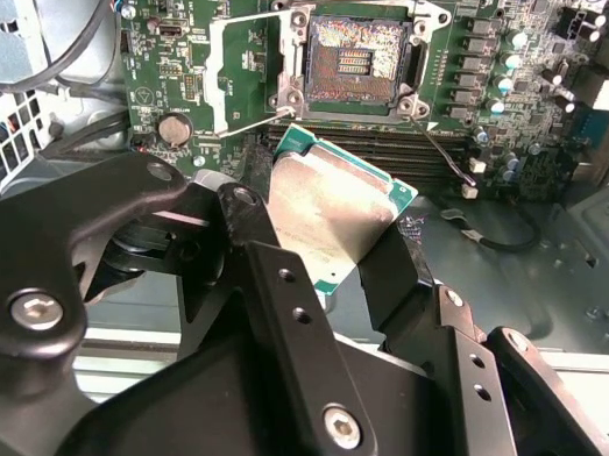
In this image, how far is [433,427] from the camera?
0.08 m

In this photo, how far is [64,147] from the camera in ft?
1.04

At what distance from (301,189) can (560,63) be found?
0.744 ft

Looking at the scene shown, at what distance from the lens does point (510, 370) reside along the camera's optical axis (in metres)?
0.11

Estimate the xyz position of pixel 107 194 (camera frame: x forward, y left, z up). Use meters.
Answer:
(0.092, 0.040, 0.007)

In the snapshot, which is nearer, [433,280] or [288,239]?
[433,280]

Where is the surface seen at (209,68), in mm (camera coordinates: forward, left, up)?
(283, 59, 99)

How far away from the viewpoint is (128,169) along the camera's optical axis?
10.2 centimetres

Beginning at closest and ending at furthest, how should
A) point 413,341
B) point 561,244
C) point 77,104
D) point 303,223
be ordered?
1. point 413,341
2. point 303,223
3. point 561,244
4. point 77,104

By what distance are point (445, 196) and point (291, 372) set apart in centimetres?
28.9

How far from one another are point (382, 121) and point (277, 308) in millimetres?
244

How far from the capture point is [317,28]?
26.6 cm

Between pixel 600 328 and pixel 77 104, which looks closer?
pixel 600 328

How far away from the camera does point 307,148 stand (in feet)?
0.45

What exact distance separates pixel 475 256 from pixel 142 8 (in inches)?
9.79

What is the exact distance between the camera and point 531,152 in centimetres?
31.3

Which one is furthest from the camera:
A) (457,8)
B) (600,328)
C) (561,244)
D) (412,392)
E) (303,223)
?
(561,244)

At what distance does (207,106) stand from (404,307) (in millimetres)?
217

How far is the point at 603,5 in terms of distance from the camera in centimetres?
25.6

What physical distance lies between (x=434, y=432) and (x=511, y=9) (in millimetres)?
262

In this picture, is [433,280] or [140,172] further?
[433,280]

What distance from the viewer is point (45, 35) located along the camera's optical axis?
0.919ft

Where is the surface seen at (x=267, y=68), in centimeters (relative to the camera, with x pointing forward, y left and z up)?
(28.3, 2.3, 9.9)
